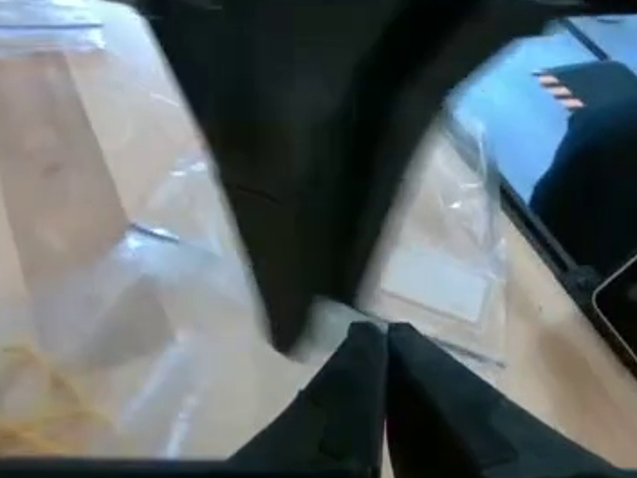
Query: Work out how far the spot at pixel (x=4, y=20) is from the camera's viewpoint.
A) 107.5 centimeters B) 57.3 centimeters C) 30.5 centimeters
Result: C) 30.5 centimeters
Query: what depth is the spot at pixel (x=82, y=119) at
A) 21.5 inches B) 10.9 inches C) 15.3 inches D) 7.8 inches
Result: B) 10.9 inches
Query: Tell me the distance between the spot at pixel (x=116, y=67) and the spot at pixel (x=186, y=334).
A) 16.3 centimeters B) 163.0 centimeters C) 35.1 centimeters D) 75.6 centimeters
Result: A) 16.3 centimeters
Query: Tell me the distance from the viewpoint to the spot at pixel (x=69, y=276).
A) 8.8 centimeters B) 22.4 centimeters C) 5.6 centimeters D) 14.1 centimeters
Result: B) 22.4 centimeters
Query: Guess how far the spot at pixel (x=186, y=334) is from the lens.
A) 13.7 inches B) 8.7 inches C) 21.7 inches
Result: B) 8.7 inches
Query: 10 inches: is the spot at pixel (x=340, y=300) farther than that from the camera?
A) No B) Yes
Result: A) No
